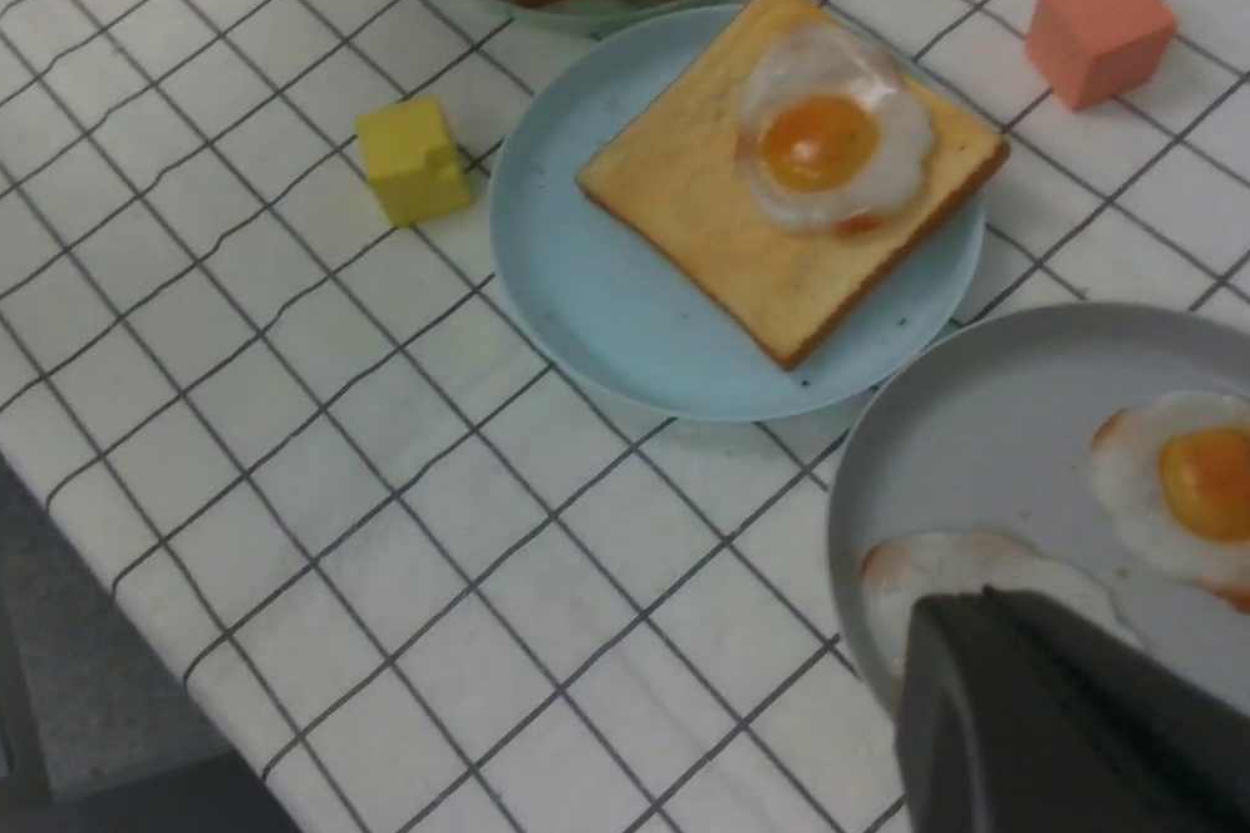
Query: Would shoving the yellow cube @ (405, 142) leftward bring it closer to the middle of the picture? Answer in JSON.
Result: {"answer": "no"}
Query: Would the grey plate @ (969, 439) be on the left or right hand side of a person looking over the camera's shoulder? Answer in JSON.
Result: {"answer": "right"}
